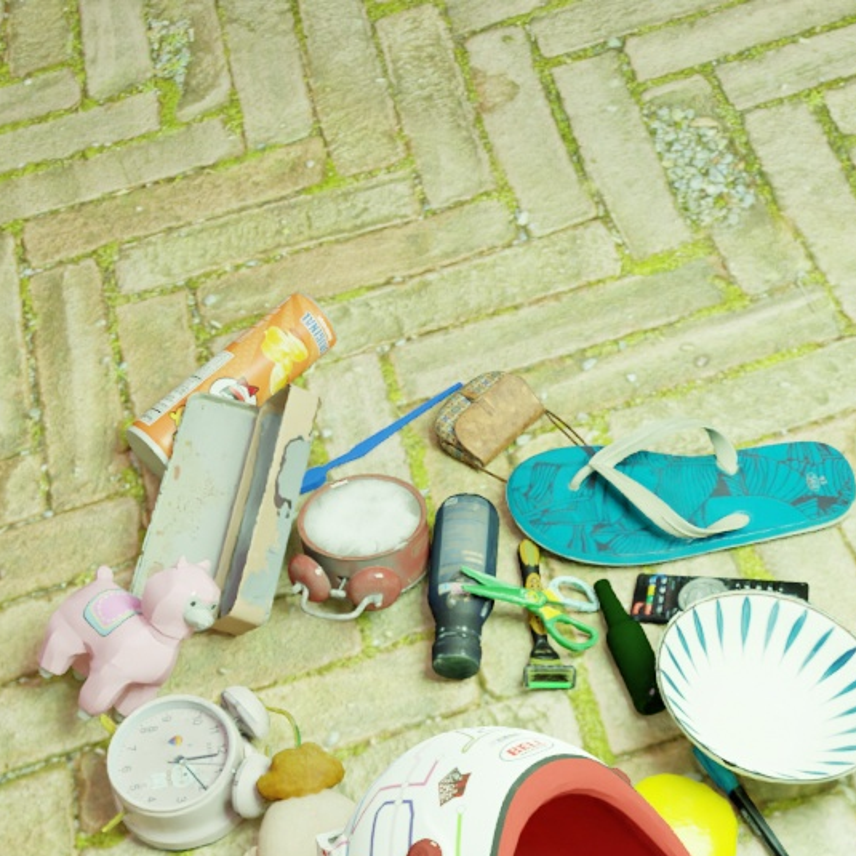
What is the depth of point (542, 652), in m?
1.196
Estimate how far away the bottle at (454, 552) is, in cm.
120.9
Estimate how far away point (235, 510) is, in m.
1.199
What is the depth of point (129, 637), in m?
1.150
